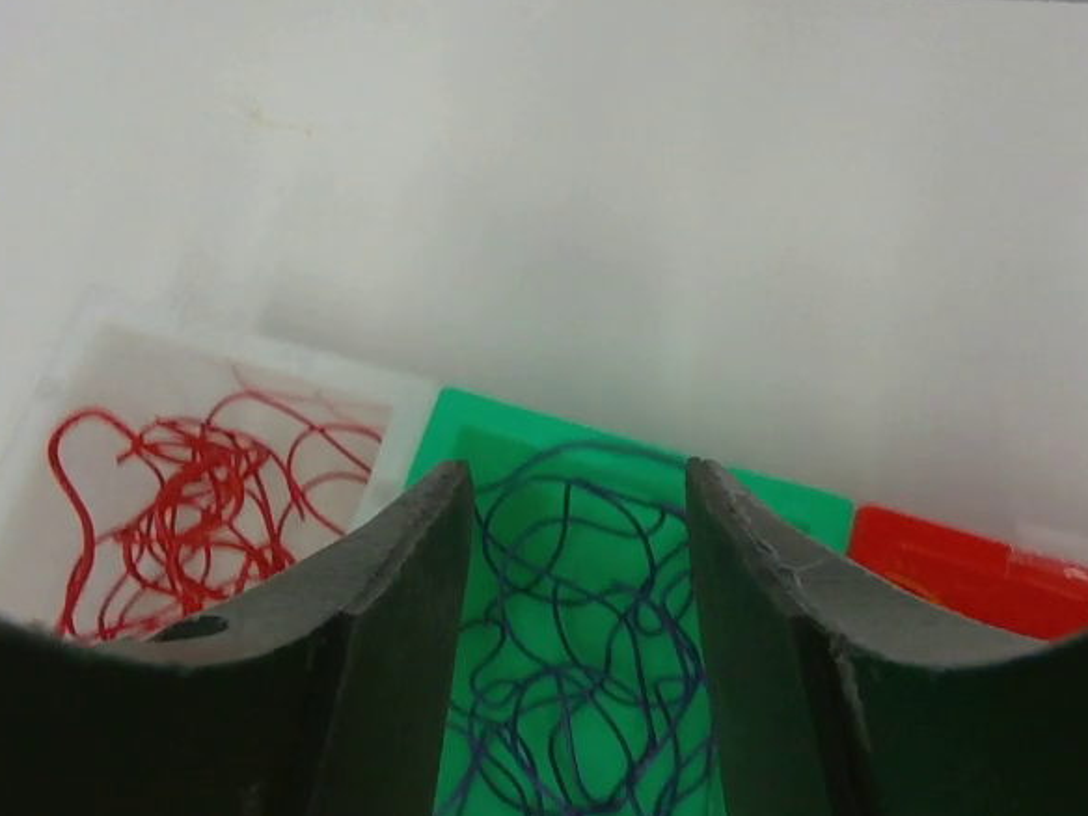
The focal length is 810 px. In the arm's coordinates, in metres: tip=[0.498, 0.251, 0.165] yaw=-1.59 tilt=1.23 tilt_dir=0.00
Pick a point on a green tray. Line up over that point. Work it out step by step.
Green tray: at (490, 435)
Going straight down, the gripper lands at: (603, 566)
Offset right in the picture ≈ -0.030 m
Offset up in the picture ≈ 0.028 m
Picture right, in the arm's axes = (cos(yaw), sin(yaw)) = (cos(-1.59), sin(-1.59)) = (-0.019, -1.000)
Picture up, in the arm's axes = (-sin(yaw), cos(yaw)) = (1.000, -0.019)
Move = offset right × picture right + offset up × picture up = -0.030 × (-0.019, -1.000) + 0.028 × (1.000, -0.019) = (0.029, 0.029) m
New position = tip + move = (0.498, 0.251) + (0.029, 0.029) = (0.527, 0.280) m
Distance to move = √(0.029² + 0.029²) = 0.041 m
Lined up before the move (within 0.02 m)? 0.041 ≥ 0.02, so no
